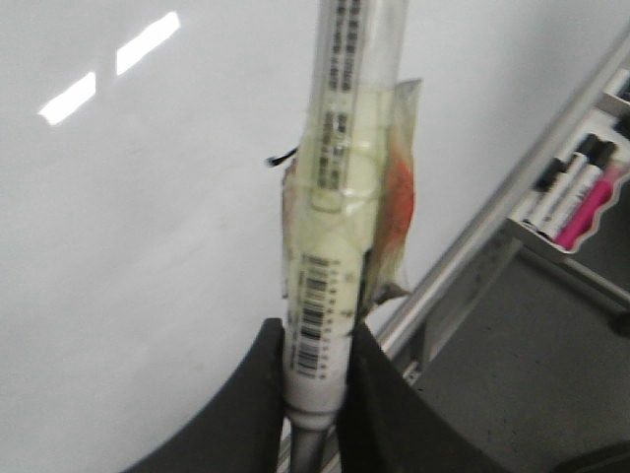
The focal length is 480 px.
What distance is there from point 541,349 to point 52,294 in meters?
1.112

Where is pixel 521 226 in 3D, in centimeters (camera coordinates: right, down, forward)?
(19.3, 0.9, 46.0)

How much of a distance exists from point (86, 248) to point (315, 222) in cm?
14.1

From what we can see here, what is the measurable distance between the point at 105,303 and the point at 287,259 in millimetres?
138

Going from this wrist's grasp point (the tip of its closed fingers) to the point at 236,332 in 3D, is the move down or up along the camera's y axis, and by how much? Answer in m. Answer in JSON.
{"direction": "down", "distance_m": 0.023}

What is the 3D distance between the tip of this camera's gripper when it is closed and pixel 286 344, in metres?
0.025

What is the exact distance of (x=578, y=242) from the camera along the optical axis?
0.450 m

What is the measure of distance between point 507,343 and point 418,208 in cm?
94.3

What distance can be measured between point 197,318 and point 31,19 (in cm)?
13.3

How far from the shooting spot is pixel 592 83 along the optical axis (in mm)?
355

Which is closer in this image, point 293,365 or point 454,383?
point 293,365

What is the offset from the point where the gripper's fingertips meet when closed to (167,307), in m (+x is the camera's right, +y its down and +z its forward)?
(-0.064, 0.007, 0.097)

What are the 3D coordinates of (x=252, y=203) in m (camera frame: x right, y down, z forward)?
(-0.030, -0.006, 0.226)

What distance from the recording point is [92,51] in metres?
0.179

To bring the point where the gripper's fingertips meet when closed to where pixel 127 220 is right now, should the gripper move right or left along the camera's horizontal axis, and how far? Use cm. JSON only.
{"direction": "left", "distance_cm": 7.6}

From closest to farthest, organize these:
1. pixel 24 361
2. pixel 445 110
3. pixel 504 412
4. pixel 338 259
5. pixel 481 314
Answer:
pixel 338 259 → pixel 24 361 → pixel 445 110 → pixel 504 412 → pixel 481 314

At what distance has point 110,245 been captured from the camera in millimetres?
196

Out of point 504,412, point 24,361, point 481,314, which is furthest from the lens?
point 481,314

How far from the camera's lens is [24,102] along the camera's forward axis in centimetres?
17.1

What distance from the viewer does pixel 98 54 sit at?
0.180m

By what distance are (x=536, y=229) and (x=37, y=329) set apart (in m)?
0.422

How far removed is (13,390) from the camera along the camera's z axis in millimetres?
186

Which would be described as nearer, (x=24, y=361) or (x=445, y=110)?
(x=24, y=361)

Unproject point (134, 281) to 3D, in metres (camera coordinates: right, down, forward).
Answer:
(-0.076, 0.027, 0.203)

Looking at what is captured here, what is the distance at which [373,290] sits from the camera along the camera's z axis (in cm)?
9.4

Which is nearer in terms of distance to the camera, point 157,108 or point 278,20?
point 157,108

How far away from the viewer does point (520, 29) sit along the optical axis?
0.303m
